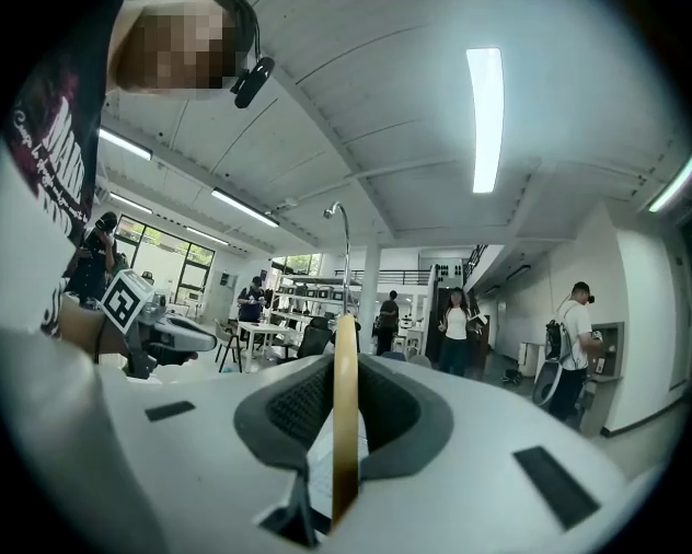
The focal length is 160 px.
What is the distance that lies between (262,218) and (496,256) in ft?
13.76

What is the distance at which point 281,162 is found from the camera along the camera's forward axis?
1.68 m

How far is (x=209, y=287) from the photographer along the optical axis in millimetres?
4381

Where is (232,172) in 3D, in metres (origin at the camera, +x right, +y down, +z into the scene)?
(-1.599, -1.471, 1.832)

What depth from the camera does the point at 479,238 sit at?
7.051 feet

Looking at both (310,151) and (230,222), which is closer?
(310,151)

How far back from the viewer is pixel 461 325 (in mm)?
1924

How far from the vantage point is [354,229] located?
3138 mm

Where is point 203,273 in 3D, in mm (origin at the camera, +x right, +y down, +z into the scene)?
(-4776, -121, 4537)

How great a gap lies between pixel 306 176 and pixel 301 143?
50.7cm

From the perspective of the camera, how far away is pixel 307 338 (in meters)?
2.46

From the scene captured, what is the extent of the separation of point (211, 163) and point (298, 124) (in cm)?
148.0

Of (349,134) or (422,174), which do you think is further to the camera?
(422,174)

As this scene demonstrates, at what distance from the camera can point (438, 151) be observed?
1.23m

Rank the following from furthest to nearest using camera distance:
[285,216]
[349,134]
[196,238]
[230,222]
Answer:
[196,238] → [230,222] → [285,216] → [349,134]

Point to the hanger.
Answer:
(345, 414)

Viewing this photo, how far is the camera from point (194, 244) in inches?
167.92

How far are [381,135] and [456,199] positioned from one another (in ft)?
4.17
